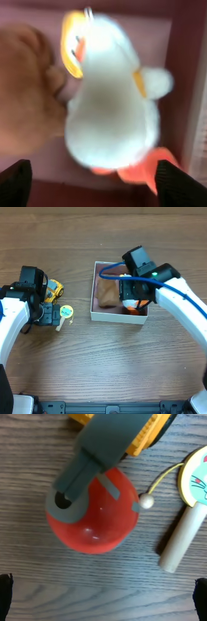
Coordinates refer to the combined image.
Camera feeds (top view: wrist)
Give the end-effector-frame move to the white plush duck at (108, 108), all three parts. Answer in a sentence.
Go 0.014 m to the right, 0.008 m up and 0.053 m forward.
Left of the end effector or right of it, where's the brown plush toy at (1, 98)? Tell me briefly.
Left for the brown plush toy at (1, 98).
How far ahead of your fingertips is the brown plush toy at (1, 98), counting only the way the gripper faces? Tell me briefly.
0.047 m ahead.
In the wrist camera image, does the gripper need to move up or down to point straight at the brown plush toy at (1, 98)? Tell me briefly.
Should be up.
